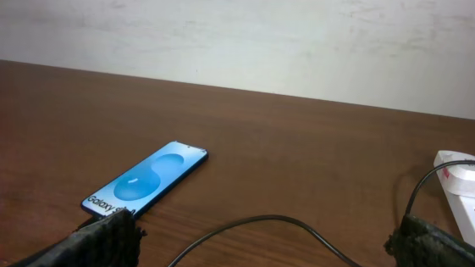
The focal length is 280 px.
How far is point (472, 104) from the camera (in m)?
0.55
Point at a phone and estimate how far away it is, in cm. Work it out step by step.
Location: (138, 188)
Edge pixels: (99, 216), (201, 148)
Apparent size = sqrt((201 - 99)**2 + (216 - 148)**2) = 123 px
Real size ~ 15.7 cm
Distance from the camera = focal length * real size / apparent size = 280 * 15.7 / 123 = 35.7 cm
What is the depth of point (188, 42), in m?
0.64
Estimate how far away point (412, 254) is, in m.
0.09
